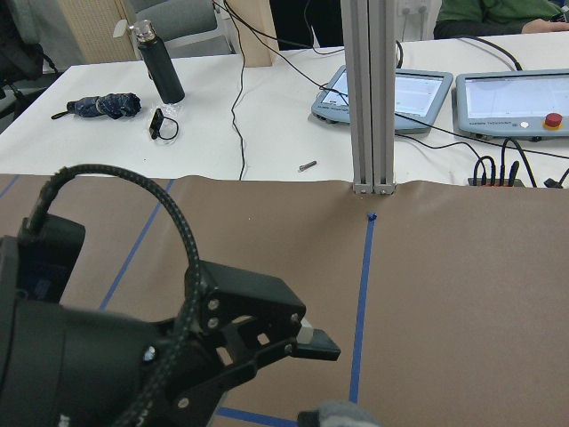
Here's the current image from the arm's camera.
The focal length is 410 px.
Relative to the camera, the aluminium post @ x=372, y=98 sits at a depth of 0.555 m.
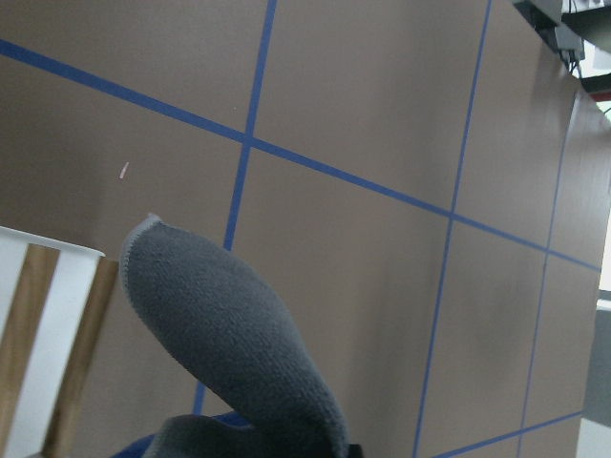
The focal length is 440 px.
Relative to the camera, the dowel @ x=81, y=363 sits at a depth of 0.359 m.
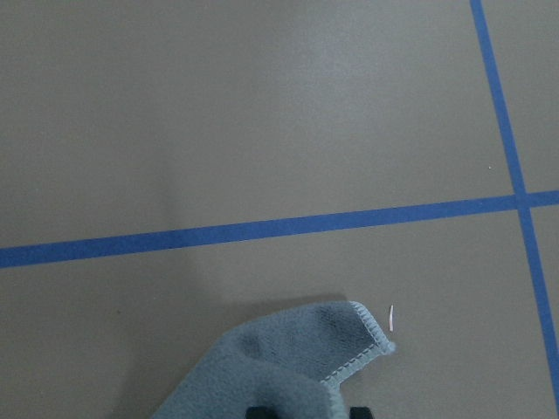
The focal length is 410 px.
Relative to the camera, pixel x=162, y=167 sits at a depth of 0.231 m.
